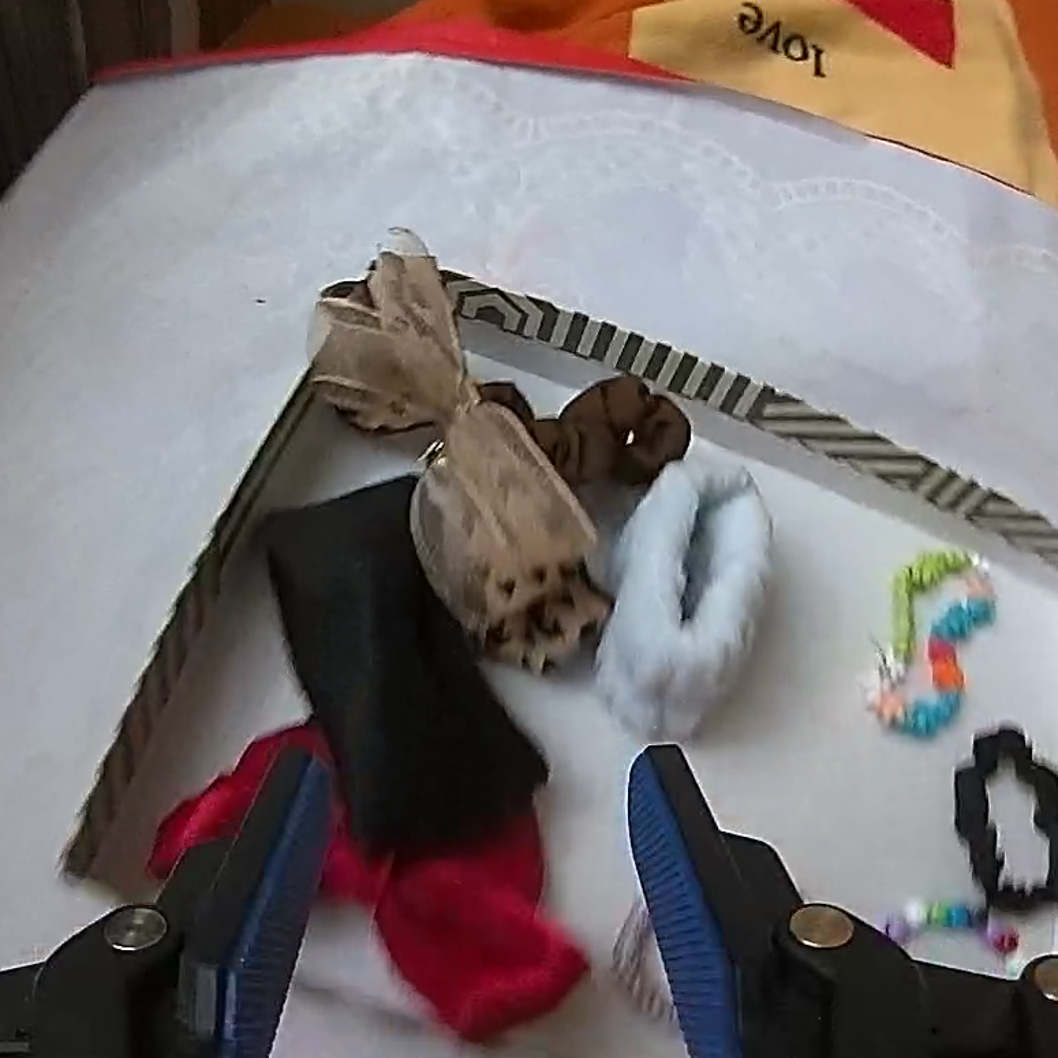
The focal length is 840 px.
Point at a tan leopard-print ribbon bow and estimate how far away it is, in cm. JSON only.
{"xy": [500, 531], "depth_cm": 22.4}
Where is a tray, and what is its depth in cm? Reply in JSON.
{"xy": [796, 766], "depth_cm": 25.2}
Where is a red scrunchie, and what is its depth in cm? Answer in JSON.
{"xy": [463, 933], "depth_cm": 18.8}
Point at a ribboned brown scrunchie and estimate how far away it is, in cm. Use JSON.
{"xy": [621, 433], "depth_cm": 25.9}
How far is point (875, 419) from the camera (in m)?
0.32
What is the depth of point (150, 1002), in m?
0.07
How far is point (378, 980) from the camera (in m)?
0.20
